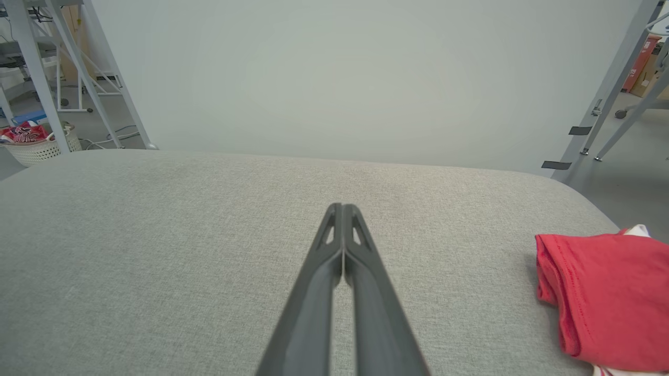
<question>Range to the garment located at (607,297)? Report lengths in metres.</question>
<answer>0.210</answer>
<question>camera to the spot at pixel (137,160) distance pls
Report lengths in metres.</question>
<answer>0.479</answer>
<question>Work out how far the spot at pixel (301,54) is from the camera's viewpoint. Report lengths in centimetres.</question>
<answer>58.5</answer>
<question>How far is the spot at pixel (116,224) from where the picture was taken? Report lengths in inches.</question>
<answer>12.8</answer>
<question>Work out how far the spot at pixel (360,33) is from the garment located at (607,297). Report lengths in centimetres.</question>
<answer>56.5</answer>
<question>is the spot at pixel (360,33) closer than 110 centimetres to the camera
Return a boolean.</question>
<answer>true</answer>
